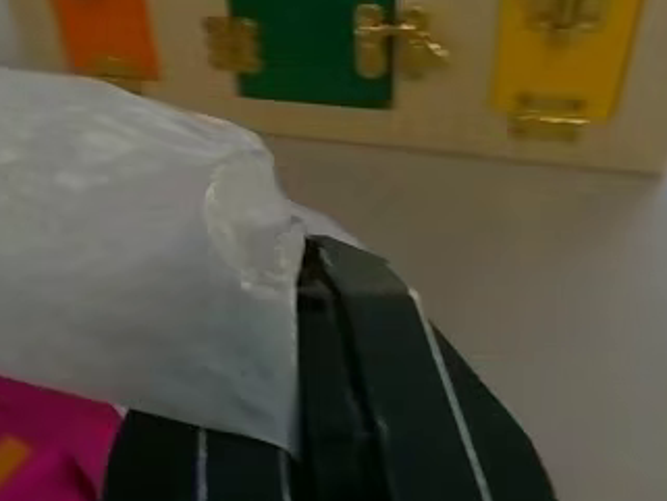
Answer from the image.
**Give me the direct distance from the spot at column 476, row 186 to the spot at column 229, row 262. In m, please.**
approx. 0.290 m

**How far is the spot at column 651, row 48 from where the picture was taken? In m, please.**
approx. 0.306 m

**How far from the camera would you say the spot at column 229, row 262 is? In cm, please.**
approx. 6.9 cm

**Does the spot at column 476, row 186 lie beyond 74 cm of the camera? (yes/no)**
no

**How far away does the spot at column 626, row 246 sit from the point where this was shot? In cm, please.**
approx. 32.4 cm

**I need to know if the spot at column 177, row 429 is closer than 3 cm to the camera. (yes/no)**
no

